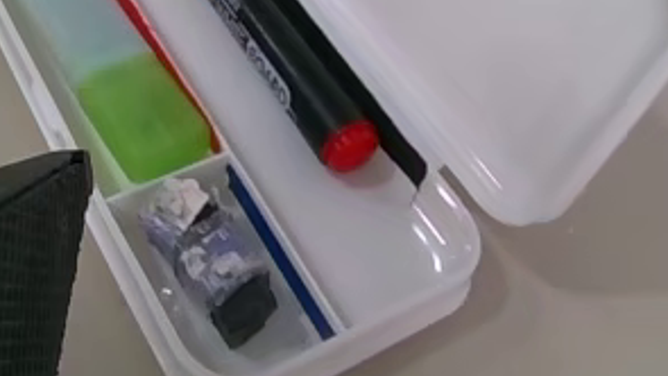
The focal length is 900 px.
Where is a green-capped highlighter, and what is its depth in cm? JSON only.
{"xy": [139, 107], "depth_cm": 26.1}
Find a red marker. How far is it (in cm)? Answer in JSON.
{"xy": [324, 112], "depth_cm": 26.1}
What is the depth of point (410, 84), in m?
0.275
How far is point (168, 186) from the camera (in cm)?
24.3
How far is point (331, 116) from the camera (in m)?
0.260
